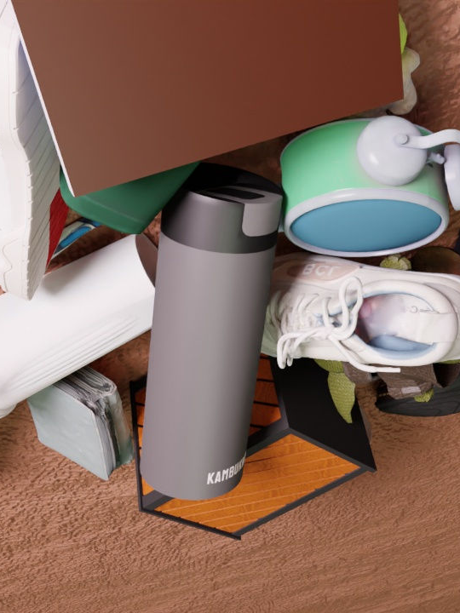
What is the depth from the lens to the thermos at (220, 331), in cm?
58.2
